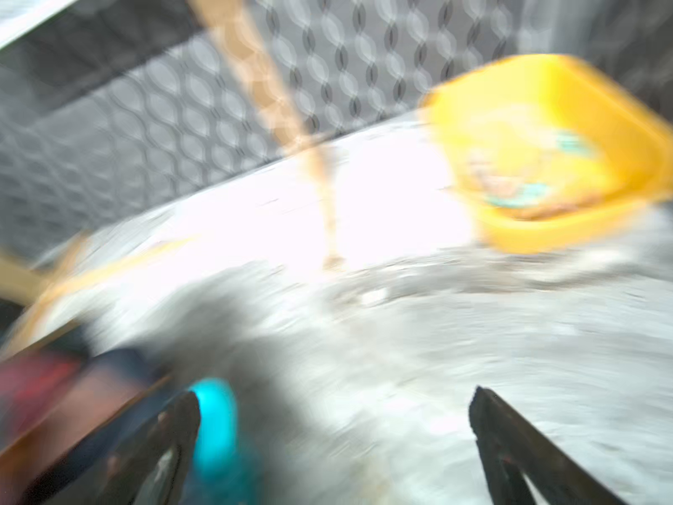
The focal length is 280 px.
My fingers reach the yellow tub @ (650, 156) once I move 28.7 centimetres right, 4.2 centimetres up and 20.9 centimetres forward.
